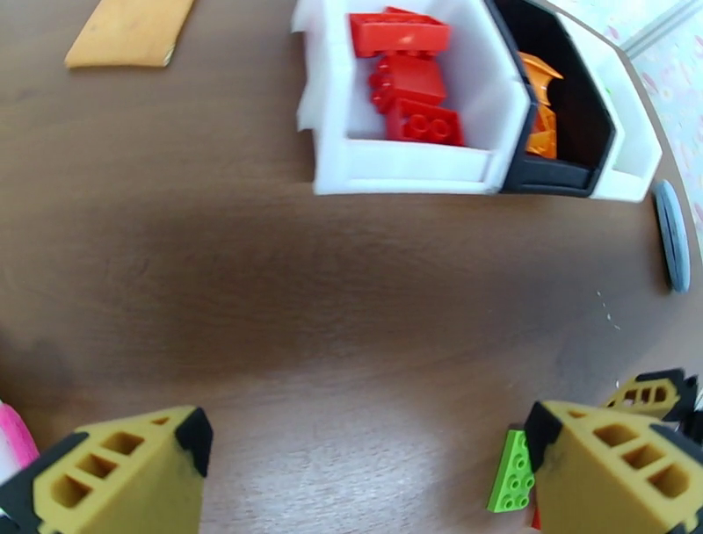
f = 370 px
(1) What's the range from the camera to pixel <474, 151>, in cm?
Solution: Around 20.7 cm.
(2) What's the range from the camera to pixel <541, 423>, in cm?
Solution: Around 8.5 cm.
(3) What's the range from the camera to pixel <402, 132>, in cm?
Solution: Around 22.5 cm.
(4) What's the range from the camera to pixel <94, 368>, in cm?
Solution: Around 14.7 cm.
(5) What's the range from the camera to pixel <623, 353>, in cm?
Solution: Around 29.0 cm.
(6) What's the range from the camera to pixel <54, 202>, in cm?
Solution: Around 15.5 cm.
